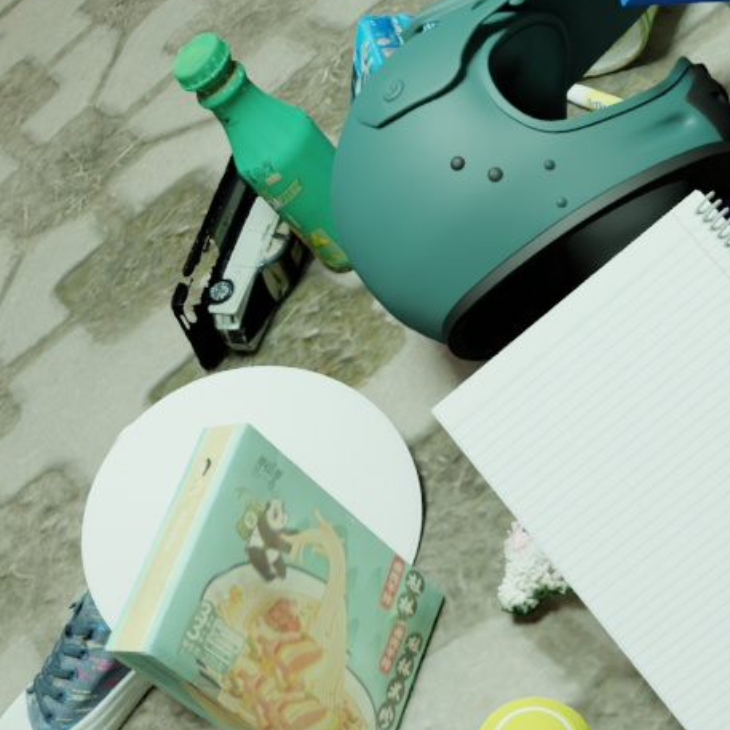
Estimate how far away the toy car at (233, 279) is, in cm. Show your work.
Endpoints: (271, 207), (199, 363)
Physical span ≈ 14.0 cm
Span in pixels = √((271 − 199)² + (363 − 207)²) = 172 px
Focal length ≈ 1470 px
Distance from the camera = focal length × physical span / span in pixels = 1470 × 14.0 / 172 = 119.7 cm
